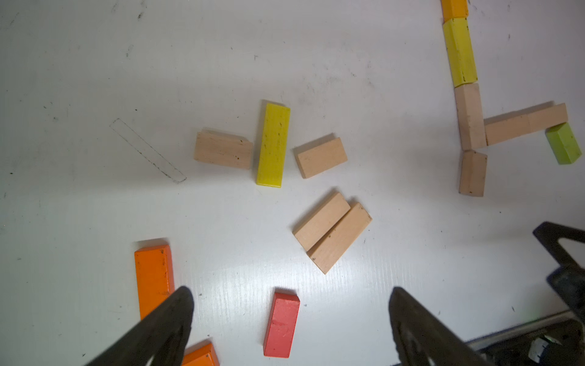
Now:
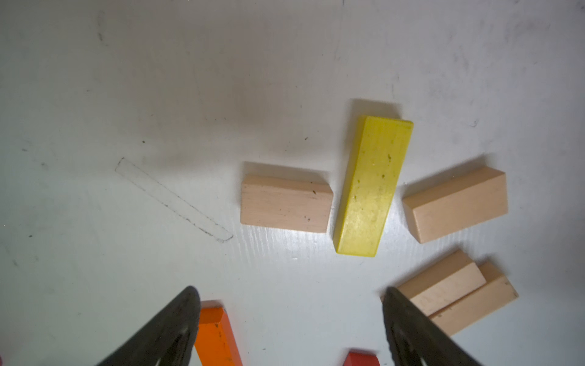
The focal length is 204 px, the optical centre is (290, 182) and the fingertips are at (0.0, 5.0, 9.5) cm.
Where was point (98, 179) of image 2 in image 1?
[94, 131]
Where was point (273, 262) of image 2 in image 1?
[213, 199]
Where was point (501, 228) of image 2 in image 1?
[354, 178]
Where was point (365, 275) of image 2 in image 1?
[279, 211]
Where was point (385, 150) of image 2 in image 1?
[278, 120]
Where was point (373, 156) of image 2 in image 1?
[272, 123]
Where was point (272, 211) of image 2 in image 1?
[215, 151]
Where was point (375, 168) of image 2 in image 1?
[274, 129]
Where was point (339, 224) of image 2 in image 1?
[257, 165]
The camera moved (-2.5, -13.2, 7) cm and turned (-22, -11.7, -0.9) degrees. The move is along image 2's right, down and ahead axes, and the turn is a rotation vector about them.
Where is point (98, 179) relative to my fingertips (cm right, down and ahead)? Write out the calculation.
Same point in image 1: (94, 131)
Lens distortion: small
Without the rotation = (94, 131) rotated by (22, 11.7, 0.9) degrees = (138, 49)
Parallax in y = 49 - 179 = -130 px
Pixels from centre = 49 - 182 = -133 px
Depth = (focal length × move down - pixels from centre × move ahead) / parallax = (204 × (-13.2) - (-133) × 7) / (-130) = (-2692.8 - (-931)) / (-130) = -1761.8 / (-130) = 13.6 cm
Right of the camera = (x - centre x) × depth / focal length = (98 - 290) × 13.6 / 204 = -12.8 cm
Down from the camera = (y - centre y) × depth / focal length = (179 - 182) × 13.6 / 204 = -0.2 cm
From the fingertips = (right, down, depth) - fingertips = (-12.8, -0.2, 13.6) - (0.0, 5.0, 9.5) = (-12.8, -5.2, 4.1) cm
Between the fingers? no
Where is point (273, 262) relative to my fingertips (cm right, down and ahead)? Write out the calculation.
Same point in image 1: (213, 199)
Lens distortion: small
Without the rotation = (213, 199) rotated by (22, 11.7, 0.9) degrees = (256, 119)
Parallax in y = 119 - 262 = -143 px
Pixels from centre = 119 - 182 = -63 px
Depth = (focal length × move down - pixels from centre × move ahead) / parallax = (204 × (-13.2) - (-63) × 7) / (-143) = (-2692.8 - (-441)) / (-143) = -2251.8 / (-143) = 15.7 cm
Right of the camera ≈ -1.4 cm
Down from the camera ≈ 5.8 cm
From the fingertips = (right, down, depth) - fingertips = (-1.4, 5.8, 15.7) - (0.0, 5.0, 9.5) = (-1.4, 0.8, 6.2) cm
Between the fingers? no
